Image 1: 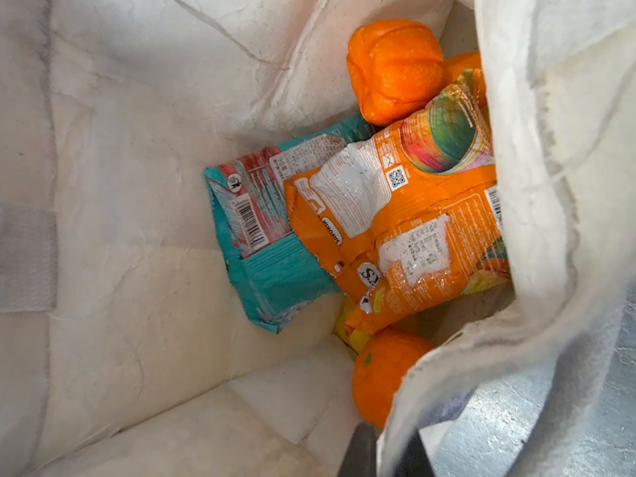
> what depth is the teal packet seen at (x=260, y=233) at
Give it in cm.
28.0 cm from the camera.
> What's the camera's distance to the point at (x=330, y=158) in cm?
It's about 27.5 cm away.
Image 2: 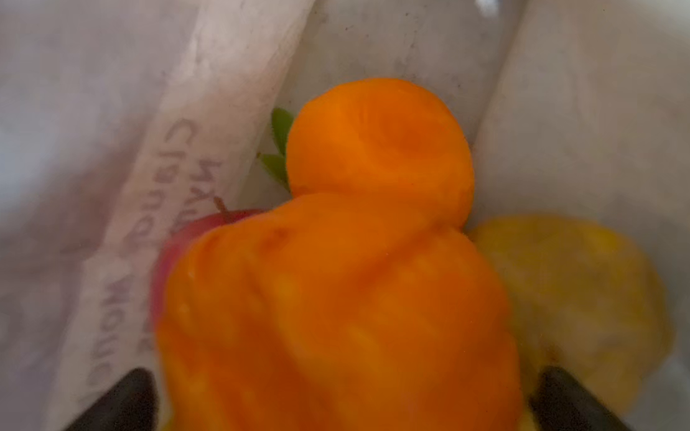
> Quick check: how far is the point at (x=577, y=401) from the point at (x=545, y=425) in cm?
approx 1.5 cm
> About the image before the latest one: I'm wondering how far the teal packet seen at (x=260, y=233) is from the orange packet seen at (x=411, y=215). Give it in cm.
Best guess: 10.7 cm.
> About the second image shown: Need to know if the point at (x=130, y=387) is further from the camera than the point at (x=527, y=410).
no
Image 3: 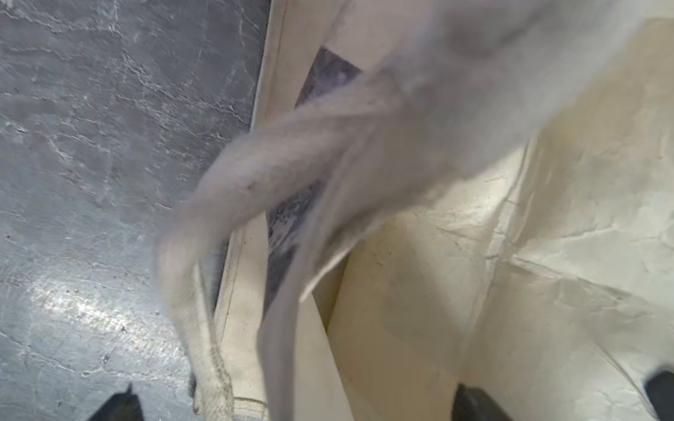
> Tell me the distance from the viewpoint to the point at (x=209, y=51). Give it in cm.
26.6 cm or so.
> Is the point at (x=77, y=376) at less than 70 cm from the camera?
yes
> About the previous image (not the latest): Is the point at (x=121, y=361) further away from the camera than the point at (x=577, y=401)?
yes
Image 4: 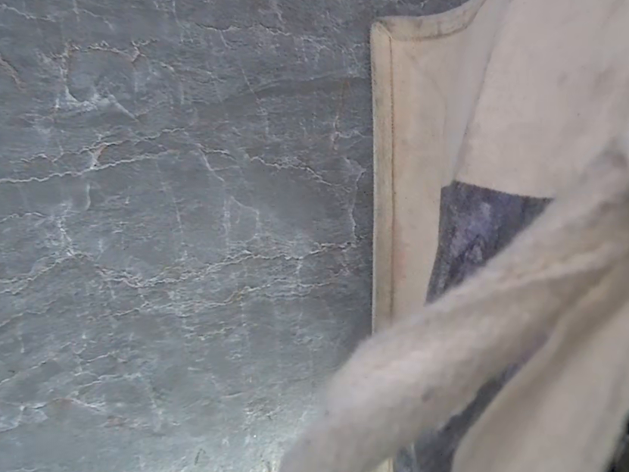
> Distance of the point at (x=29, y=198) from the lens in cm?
Roughly 31.2 cm from the viewpoint.
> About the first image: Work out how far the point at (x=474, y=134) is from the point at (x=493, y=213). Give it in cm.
4.5 cm or so.
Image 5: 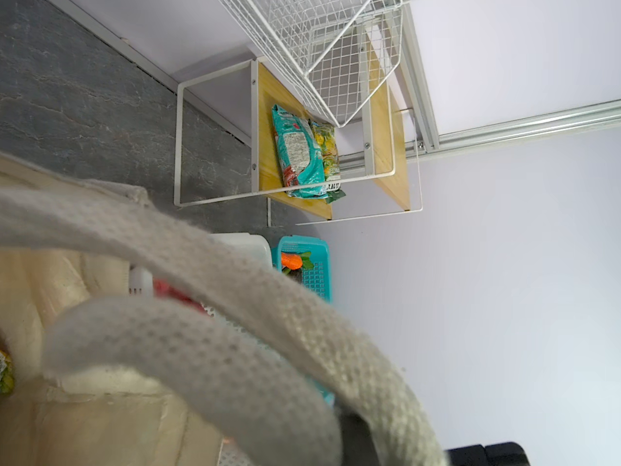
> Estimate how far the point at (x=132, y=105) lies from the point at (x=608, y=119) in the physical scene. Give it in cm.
Close to 89.4 cm.
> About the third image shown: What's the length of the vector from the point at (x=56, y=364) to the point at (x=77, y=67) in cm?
That's roughly 18.5 cm.
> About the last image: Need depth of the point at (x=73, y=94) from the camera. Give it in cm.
About 41.3 cm from the camera.
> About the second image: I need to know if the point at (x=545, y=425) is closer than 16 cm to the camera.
yes
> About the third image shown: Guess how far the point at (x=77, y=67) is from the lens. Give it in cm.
Depth: 23.2 cm.
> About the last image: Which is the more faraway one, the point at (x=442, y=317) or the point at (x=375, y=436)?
Farther: the point at (x=442, y=317)
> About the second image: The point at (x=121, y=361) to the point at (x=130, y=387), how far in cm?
They're about 6.7 cm apart.
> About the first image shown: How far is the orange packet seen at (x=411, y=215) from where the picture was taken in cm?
Estimated at 23.4 cm.
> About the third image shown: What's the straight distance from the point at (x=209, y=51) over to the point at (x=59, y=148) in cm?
Straight line: 11.0 cm.
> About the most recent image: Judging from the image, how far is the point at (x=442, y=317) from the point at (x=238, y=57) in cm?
Estimated: 67.0 cm.
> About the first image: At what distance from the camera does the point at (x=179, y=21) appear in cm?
Around 21.3 cm.
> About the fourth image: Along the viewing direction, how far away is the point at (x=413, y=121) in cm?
Approximately 30.9 cm.
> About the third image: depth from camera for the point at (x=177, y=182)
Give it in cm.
Somewhere near 28.0 cm.
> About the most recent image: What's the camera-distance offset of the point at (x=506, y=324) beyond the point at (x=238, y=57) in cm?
It's 18.2 cm deeper.
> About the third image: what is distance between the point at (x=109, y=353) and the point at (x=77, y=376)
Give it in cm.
Somewhere around 2.4 cm.
